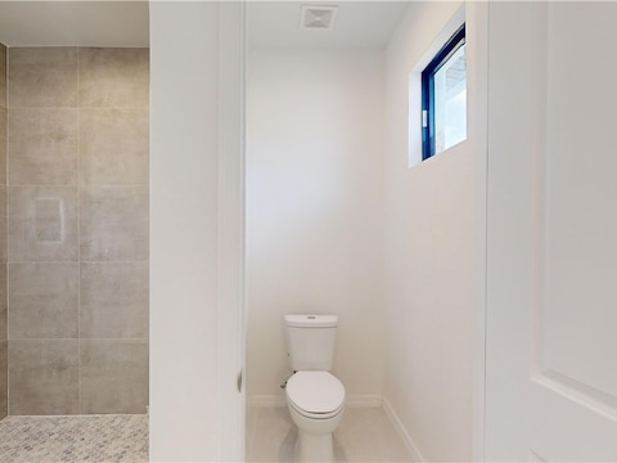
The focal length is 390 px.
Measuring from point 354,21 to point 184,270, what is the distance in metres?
2.01

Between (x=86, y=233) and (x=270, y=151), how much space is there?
1.28m

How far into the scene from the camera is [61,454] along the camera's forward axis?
6.23 feet

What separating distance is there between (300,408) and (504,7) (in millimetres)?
1782

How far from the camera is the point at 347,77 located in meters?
2.71

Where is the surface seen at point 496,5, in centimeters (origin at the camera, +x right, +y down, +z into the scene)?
(38, -46, 82)

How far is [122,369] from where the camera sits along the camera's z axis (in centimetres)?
226

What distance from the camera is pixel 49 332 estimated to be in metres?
2.23

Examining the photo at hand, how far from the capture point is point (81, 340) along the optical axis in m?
2.24

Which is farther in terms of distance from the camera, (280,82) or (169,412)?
(280,82)

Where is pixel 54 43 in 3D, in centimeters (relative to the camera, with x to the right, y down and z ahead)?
(-148, -109, 217)

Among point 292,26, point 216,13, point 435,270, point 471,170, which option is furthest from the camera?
point 292,26

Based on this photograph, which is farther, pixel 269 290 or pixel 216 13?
pixel 269 290

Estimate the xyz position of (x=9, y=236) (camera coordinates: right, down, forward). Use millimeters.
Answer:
(-1770, 27, 2202)

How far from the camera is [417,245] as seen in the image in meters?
2.10

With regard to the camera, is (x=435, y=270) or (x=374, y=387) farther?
(x=374, y=387)

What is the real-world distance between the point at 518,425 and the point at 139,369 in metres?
2.11

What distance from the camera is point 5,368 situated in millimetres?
2195

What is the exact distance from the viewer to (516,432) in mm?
765

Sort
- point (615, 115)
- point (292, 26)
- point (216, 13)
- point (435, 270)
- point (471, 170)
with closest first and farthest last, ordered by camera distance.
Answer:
point (615, 115), point (216, 13), point (471, 170), point (435, 270), point (292, 26)

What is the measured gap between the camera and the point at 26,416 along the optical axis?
2.22m

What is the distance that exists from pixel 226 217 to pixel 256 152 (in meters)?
1.76

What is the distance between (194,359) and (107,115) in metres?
1.83
